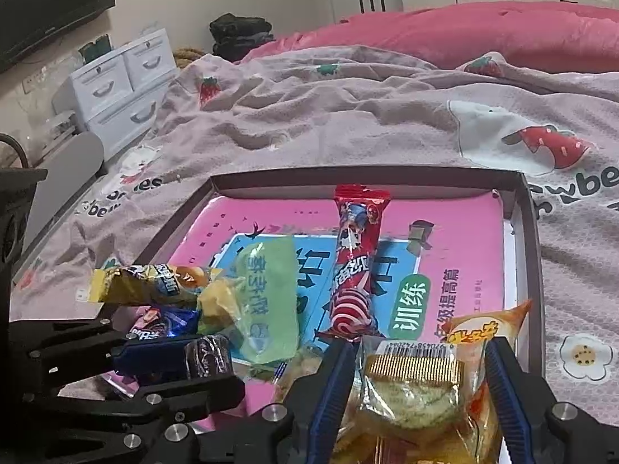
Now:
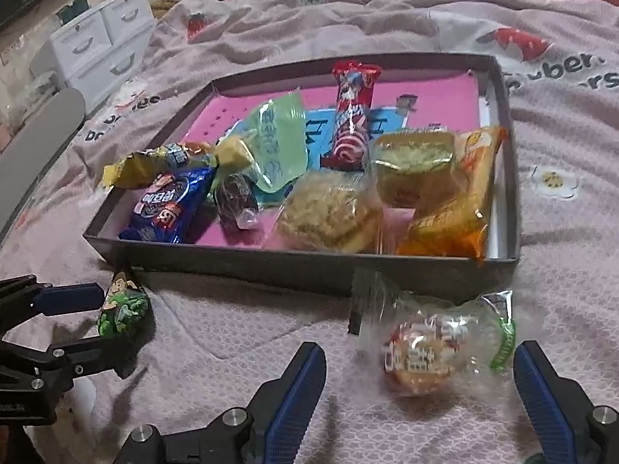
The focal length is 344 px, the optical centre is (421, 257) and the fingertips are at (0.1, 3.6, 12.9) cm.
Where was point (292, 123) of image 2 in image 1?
[283, 279]
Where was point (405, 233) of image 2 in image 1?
out of view
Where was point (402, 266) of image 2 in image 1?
out of view
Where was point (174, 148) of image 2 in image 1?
[164, 272]
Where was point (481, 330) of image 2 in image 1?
out of view
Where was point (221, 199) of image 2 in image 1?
[196, 372]
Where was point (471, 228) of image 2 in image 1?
out of view
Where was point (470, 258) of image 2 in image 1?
out of view
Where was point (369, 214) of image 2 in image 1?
[364, 435]
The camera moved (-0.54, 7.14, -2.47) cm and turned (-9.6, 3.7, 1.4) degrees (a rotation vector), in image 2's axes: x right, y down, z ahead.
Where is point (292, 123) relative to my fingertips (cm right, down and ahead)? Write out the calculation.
Same point in image 1: (283, 279)
Lens distortion: too large to triangulate
Depth ~ 20.7 cm
Right of the camera ~ -8.7 cm
Down from the camera ~ -9.0 cm
Offset = (right, down, depth) - fingertips = (-8.7, -9.0, 20.7) - (0.1, 3.6, 12.9) = (-8.8, -12.6, 7.8) cm
Would closing now pinch that exact spot? no
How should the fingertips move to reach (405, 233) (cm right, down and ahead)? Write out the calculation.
Same point in image 1: out of view, so can't triangulate
Depth ~ 15.1 cm
Right of the camera = (x - centre x) * depth / focal length = (405 - 421) * 15.1 / 344 = -0.7 cm
Down from the camera = (y - centre y) * depth / focal length = (233 - 257) * 15.1 / 344 = -1.1 cm
Offset = (right, down, depth) - fingertips = (-0.7, -1.1, 15.1) - (0.1, 3.6, 12.9) = (-0.8, -4.7, 2.2) cm
Would closing now pinch that exact spot? no
